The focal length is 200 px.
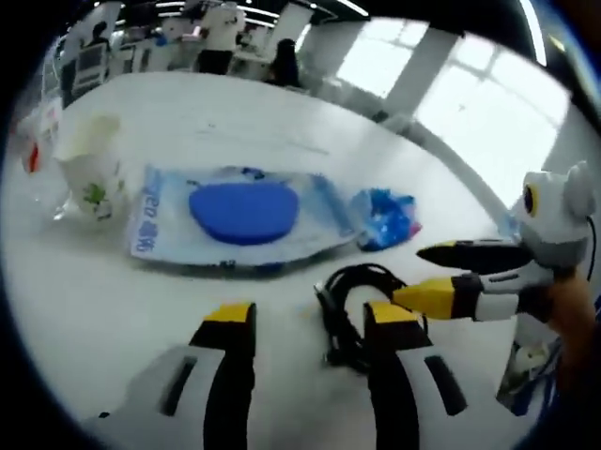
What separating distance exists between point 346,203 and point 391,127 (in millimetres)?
1206

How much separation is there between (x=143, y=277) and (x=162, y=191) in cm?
7.8

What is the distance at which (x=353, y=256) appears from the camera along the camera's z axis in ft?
0.672

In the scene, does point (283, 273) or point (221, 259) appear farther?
point (283, 273)

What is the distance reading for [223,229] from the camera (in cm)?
14.9

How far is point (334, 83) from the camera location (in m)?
2.290

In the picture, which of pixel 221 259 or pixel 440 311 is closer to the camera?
pixel 440 311

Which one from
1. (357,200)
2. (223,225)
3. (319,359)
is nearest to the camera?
(319,359)

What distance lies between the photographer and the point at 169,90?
34.8 centimetres

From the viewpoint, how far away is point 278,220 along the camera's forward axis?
17.8 cm

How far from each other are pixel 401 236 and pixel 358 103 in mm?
2323

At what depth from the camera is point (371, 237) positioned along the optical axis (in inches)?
8.75

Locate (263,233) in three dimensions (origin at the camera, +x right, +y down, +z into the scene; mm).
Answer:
(-37, 11, 161)

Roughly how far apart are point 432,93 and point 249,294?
288.7cm

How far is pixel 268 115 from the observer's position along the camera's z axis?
400 millimetres

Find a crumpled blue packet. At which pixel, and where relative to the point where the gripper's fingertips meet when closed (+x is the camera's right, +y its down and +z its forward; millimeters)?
(383,217), offset (103, -53, 131)

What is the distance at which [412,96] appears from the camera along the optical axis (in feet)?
6.744

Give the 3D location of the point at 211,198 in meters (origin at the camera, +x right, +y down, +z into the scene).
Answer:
(-0.088, -0.020, 0.166)
